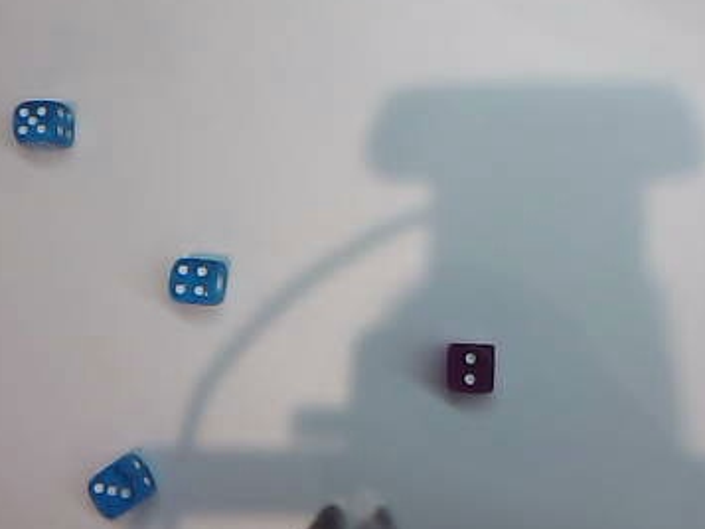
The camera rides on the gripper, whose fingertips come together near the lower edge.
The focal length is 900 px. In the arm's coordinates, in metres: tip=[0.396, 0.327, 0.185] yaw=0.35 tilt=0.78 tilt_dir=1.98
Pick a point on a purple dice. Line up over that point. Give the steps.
Purple dice: at (470, 360)
Where the gripper would land: (442, 425)
Gap right in the picture ~ 0.007 m
Gap up in the picture ~ 0.017 m
Picture right, in the arm's axes = (cos(yaw), sin(yaw)) = (cos(0.35), sin(0.35)) = (0.939, 0.343)
Picture up, in the arm's axes = (-sin(yaw), cos(yaw)) = (-0.343, 0.939)
Move = gap right * picture right + gap up * picture up = 0.007 * (0.939, 0.343) + 0.017 * (-0.343, 0.939) = (0.001, 0.018) m
Goal = tip + move = (0.396, 0.327) + (0.001, 0.018) = (0.397, 0.345) m
Distance to move = sqrt(0.001**2 + 0.018**2) = 0.018 m
Lined up to begin with (within 0.02 m)? 0.018 < 0.02, so yes
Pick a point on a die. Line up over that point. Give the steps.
Die: at (119, 486)
Where the gripper would land: (442, 425)
Gap right in the picture ~ -0.078 m
Gap up in the picture ~ -0.015 m
Picture right, in the arm's axes = (cos(yaw), sin(yaw)) = (cos(0.35), sin(0.35)) = (0.939, 0.343)
Picture up, in the arm's axes = (-sin(yaw), cos(yaw)) = (-0.343, 0.939)
Move = gap right * picture right + gap up * picture up = -0.078 * (0.939, 0.343) + (-0.015) * (-0.343, 0.939) = (-0.068, -0.041) m
Goal = tip + move = (0.396, 0.327) + (-0.068, -0.041) = (0.328, 0.286) m
Distance to move = sqrt((-0.068)**2 + (-0.041)**2) = 0.079 m
Lined up to begin with (within 0.02 m)? 0.079 >= 0.02, so no
